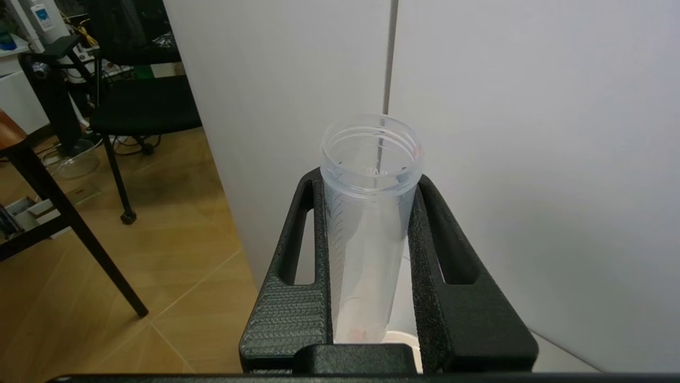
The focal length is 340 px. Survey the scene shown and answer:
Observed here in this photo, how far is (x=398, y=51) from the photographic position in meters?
0.31

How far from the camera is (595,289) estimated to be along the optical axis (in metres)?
0.31

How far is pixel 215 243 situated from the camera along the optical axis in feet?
4.84

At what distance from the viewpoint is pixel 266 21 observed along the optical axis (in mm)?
399

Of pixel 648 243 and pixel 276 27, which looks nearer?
pixel 648 243

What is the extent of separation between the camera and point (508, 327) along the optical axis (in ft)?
0.22

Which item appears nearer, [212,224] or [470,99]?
[470,99]

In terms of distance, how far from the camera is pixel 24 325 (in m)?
1.21

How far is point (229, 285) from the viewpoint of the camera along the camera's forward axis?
130.9 cm

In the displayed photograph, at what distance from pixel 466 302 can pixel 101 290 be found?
62.64 inches

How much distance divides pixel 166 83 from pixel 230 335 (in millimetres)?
1150

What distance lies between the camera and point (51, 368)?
109.1 centimetres

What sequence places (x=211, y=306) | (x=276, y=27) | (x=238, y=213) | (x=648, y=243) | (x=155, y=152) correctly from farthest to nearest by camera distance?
(x=155, y=152) → (x=211, y=306) → (x=238, y=213) → (x=276, y=27) → (x=648, y=243)

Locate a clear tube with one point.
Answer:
[368,212]

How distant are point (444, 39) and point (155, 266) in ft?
4.76

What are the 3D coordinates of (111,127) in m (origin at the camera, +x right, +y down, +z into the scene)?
(-0.870, -0.237, 1.312)

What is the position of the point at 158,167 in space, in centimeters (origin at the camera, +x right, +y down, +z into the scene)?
(-99.3, -12.0, 189.8)

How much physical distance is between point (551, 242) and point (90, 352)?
1392 mm
